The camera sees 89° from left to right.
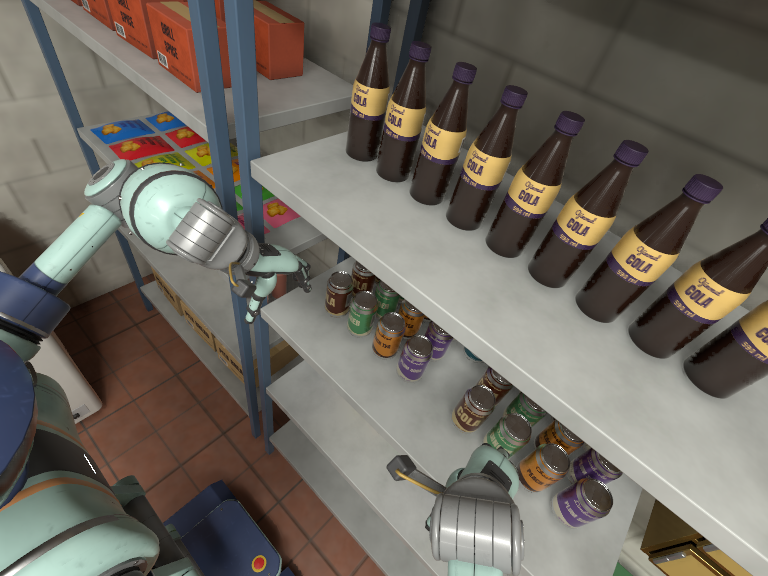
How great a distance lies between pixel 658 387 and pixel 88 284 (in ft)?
8.064

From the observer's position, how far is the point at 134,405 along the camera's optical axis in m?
1.779

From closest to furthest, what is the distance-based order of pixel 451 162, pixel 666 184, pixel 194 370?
1. pixel 451 162
2. pixel 666 184
3. pixel 194 370

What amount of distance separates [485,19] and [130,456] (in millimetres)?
1975

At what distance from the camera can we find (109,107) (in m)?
1.638

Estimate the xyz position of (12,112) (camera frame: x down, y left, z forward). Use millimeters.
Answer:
(-642, 1359, 1422)

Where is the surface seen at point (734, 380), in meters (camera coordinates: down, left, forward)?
(0.117, -0.442, 0.490)

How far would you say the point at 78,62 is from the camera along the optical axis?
1.476 m

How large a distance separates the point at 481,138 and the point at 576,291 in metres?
0.282

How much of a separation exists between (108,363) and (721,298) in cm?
227.7

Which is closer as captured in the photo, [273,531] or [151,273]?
[273,531]

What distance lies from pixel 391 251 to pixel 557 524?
65.2 cm

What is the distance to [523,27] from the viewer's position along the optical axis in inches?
28.37

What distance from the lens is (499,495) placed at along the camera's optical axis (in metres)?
0.354

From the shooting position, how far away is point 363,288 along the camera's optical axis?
1031 millimetres

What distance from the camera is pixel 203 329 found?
1753mm

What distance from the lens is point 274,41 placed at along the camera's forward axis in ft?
2.919

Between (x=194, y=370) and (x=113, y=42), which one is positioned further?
(x=194, y=370)

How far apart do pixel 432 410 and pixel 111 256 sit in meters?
1.980

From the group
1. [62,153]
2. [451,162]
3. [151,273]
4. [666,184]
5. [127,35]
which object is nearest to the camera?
[451,162]

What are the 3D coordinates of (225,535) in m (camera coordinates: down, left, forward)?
(0.863, 0.553, 1.355)

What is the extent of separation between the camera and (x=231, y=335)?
1.410m
